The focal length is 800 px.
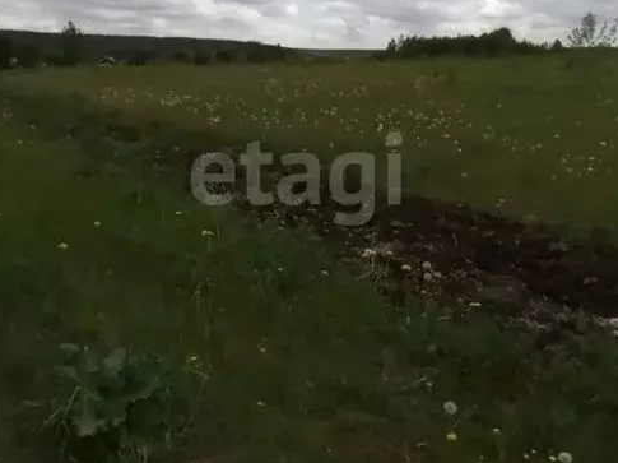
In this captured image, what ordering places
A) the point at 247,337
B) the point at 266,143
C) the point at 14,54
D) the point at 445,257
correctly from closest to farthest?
1. the point at 247,337
2. the point at 445,257
3. the point at 266,143
4. the point at 14,54

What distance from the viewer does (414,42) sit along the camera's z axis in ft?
173

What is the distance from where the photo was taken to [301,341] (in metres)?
6.28

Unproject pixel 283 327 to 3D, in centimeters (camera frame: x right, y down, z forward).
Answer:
(-21, 76, 652)

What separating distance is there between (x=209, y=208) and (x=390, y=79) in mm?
16805

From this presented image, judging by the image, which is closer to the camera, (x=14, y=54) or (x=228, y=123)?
(x=228, y=123)

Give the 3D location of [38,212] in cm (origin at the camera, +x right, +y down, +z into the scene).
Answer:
(-315, -23, 931)

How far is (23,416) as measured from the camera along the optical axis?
4932 millimetres

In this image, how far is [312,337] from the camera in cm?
638

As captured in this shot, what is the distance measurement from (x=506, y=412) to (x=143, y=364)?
2.32 metres

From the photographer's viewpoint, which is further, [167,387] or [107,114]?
[107,114]

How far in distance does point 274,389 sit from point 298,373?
0.29m

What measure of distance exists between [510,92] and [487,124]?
482 cm

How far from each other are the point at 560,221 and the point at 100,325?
588 cm

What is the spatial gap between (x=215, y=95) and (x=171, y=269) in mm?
15794

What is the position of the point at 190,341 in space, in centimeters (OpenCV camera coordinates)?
(-90, 82, 613)

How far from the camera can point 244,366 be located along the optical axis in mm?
5761

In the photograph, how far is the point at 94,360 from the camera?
493cm

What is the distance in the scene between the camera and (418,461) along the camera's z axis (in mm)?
4719

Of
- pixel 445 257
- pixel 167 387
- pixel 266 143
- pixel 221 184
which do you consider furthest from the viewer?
pixel 266 143

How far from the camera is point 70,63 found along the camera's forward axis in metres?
65.8

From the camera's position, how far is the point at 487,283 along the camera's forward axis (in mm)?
7706

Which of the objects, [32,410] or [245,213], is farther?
[245,213]
